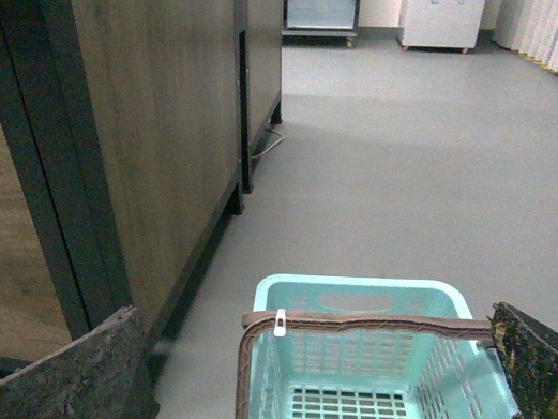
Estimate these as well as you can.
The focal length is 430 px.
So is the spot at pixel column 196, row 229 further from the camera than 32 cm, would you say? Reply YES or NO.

YES

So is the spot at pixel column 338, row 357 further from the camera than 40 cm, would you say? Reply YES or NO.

YES

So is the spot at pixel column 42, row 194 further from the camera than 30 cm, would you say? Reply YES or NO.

YES

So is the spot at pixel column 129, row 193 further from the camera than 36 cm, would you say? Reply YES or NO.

YES

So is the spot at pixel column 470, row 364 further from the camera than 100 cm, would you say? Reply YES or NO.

NO

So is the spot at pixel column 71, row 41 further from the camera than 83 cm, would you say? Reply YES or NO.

NO

